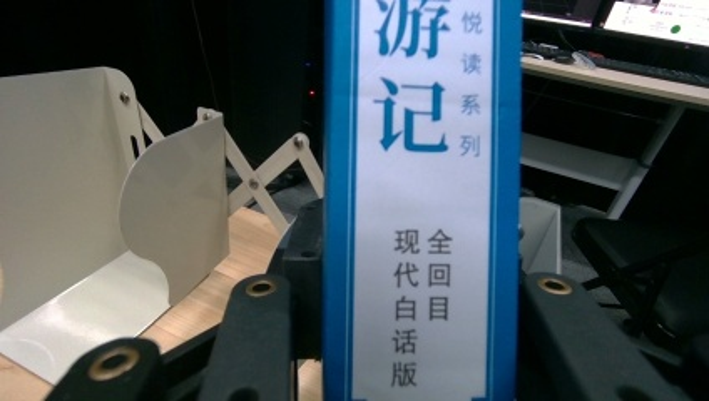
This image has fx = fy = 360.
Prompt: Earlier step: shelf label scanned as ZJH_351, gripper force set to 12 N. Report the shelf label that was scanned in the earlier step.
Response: The scanned shelf label was ZJH_351.

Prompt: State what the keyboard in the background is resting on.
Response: The keyboard is on a light-coloured desk.

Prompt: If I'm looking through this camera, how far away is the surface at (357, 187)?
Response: About 6 centimeters from the camera.

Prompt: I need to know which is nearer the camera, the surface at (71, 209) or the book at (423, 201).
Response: Should be the book at (423, 201).

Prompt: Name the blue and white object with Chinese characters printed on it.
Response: A book

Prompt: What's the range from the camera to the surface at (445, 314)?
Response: 6 centimeters.

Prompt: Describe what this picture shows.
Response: A dark gripper is around a blue and white book with Chinese text on its spine, with a white expandable bookend on a wooden surface to the left and a desk with a keyboard and screens in the background.

